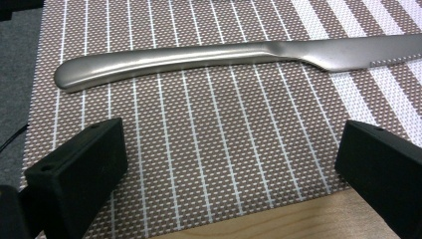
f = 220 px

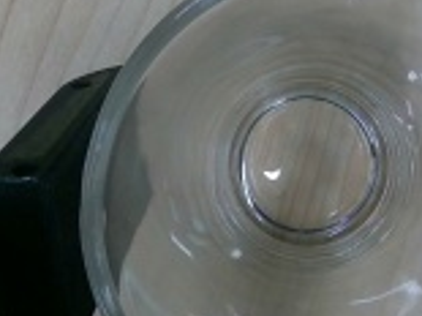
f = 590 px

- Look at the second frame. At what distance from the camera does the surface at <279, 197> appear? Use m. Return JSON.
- {"estimate_m": 0.175}
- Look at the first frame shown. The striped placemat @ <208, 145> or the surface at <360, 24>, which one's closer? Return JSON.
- {"estimate": "striped placemat @ <208, 145>"}
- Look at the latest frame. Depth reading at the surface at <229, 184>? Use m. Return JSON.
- {"estimate_m": 0.175}
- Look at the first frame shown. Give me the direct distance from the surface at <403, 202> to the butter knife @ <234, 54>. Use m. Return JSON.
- {"estimate_m": 0.088}
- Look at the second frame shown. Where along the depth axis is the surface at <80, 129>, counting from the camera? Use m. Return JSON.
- {"estimate_m": 0.085}
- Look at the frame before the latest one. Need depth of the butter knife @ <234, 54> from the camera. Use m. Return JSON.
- {"estimate_m": 0.112}
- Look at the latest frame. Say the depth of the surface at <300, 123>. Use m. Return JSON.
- {"estimate_m": 0.172}
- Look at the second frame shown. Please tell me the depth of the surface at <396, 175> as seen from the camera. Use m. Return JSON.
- {"estimate_m": 0.166}
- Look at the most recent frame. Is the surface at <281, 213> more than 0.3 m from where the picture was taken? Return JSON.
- {"estimate": false}
